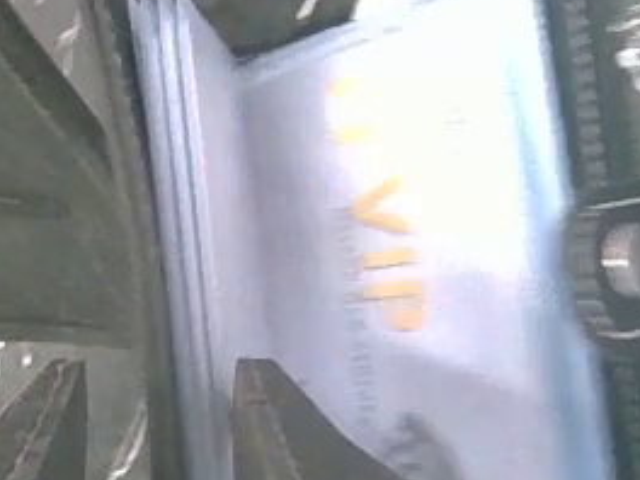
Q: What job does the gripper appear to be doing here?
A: It seems to be handling or reaching toward a pale, glossy packet or sheet, though the exact task isn't clear.
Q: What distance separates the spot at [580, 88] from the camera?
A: 6.9in
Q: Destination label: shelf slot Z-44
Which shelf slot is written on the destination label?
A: The destination label says shelf slot Z-44.
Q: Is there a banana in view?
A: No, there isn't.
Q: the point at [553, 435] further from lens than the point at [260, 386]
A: yes
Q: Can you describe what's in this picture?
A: A blurry close-up shows a pale, shiny sheet or packet with orange lettering, surrounded by dark grey ridged parts.
